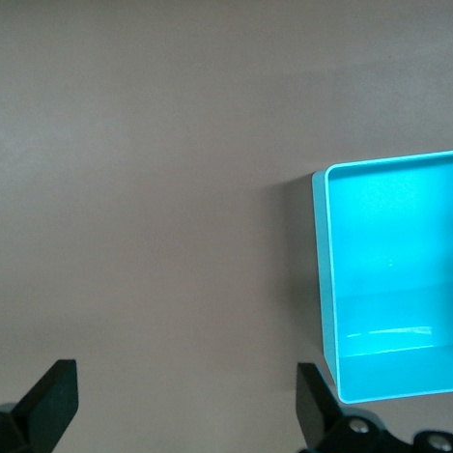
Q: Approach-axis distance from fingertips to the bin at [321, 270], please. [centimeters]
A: 38.9
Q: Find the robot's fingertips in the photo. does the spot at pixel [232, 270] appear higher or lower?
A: higher
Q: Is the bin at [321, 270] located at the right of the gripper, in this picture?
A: yes
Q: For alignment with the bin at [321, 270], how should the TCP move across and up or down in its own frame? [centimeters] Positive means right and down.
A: (17.3, 4.2)
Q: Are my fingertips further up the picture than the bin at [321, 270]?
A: no
